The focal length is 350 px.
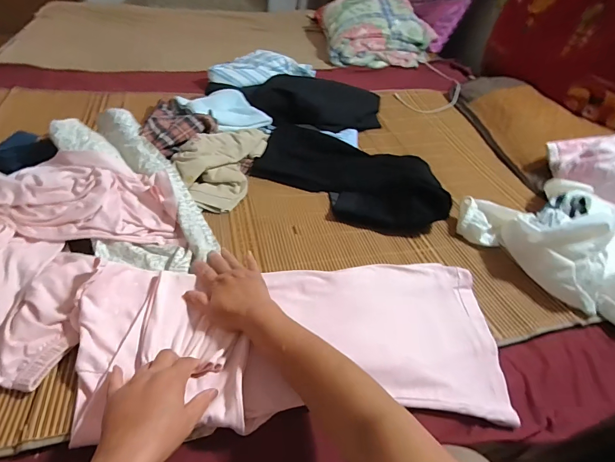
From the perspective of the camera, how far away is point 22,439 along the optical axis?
1.240 ft

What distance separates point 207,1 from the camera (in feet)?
7.168

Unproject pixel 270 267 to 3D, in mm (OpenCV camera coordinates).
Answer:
(-68, 67, 630)

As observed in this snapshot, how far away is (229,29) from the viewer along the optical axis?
1.713m

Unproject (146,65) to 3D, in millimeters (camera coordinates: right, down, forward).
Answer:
(-626, -643, 1335)

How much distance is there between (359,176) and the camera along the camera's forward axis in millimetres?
798

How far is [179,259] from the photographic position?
1.936 feet

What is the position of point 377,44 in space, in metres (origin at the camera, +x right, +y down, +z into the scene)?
(0.281, -0.754, 1.406)

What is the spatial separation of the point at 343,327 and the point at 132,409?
304 mm

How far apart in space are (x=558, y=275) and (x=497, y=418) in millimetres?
284

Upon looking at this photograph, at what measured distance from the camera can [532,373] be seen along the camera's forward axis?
52.3cm

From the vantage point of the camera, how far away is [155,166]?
71.1 cm

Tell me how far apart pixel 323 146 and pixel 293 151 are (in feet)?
0.246

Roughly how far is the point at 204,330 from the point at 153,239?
21.3 centimetres

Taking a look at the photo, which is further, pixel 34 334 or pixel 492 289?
pixel 492 289

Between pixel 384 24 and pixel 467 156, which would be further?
pixel 384 24

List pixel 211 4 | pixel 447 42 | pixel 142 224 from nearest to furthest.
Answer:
pixel 142 224 < pixel 447 42 < pixel 211 4

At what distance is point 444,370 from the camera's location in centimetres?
50.5

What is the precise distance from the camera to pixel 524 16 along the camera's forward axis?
1290 mm

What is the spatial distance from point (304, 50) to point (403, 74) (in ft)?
1.439

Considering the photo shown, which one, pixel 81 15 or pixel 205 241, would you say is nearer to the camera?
pixel 205 241

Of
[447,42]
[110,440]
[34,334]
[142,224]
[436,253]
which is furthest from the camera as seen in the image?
[447,42]

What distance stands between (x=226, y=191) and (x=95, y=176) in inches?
9.78
